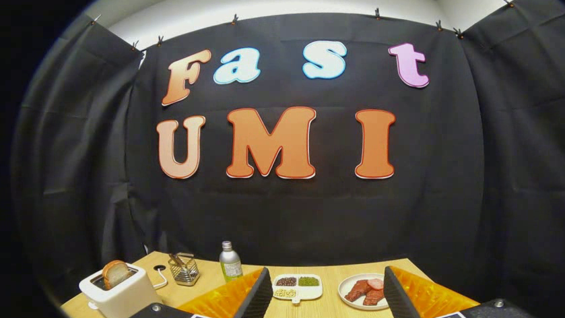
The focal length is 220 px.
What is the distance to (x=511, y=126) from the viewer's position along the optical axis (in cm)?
50.7

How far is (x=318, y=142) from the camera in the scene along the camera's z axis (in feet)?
2.732

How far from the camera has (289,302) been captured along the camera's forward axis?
0.502m

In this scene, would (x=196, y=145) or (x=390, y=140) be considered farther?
(x=196, y=145)

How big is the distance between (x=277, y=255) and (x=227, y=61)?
1023 millimetres

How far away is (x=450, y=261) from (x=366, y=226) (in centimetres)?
46.8

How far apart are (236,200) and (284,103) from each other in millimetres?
490

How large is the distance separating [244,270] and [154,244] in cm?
66.2

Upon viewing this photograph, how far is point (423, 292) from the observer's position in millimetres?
78

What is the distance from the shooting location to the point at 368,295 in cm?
46.8

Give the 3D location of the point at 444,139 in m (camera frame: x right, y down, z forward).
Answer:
(0.654, -0.115, 0.731)

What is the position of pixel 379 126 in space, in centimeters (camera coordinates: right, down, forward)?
(36.9, -15.4, 79.3)

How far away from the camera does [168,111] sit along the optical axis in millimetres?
989

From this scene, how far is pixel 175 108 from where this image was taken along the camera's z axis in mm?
978

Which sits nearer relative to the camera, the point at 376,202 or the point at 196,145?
the point at 376,202

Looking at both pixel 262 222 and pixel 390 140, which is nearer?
pixel 390 140

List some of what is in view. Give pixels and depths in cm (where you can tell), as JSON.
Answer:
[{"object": "small bottle", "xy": [229, 261], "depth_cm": 55.8}, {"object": "wire basket", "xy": [184, 269]}, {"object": "white toaster", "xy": [118, 300]}]

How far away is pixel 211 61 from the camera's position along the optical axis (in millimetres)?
957
